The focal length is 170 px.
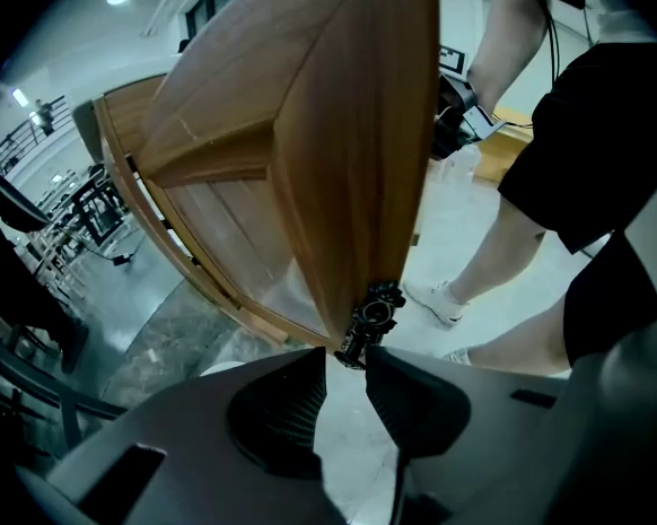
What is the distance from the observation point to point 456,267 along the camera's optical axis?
0.777 metres

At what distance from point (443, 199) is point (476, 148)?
27.36 inches

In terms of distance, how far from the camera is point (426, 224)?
103.4cm

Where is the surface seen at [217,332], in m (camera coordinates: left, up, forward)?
(0.508, -0.312, 0.677)

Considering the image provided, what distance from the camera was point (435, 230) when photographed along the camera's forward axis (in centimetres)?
97.9

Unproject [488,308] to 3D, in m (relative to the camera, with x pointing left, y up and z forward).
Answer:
(-0.737, -0.215, 0.587)

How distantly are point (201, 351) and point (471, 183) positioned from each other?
2.650m

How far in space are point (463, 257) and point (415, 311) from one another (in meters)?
0.488

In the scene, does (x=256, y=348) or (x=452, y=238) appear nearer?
(x=256, y=348)

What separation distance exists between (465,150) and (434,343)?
5.797 ft

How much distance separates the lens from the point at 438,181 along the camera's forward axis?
58.67 inches

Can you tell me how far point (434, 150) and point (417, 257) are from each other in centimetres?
72.4

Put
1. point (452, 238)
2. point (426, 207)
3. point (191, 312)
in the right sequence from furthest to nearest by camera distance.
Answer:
point (426, 207)
point (452, 238)
point (191, 312)

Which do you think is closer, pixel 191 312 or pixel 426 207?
pixel 191 312

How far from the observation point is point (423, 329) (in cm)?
59.8

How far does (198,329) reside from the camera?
1.990ft

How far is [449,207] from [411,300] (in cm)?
98.5

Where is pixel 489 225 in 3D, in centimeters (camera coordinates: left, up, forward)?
(-121.3, 29.4, 97.0)

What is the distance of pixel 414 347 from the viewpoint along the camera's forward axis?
56.0 centimetres

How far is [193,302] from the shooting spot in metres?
0.584

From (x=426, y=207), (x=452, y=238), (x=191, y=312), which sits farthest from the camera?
(x=426, y=207)

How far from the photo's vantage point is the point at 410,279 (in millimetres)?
767
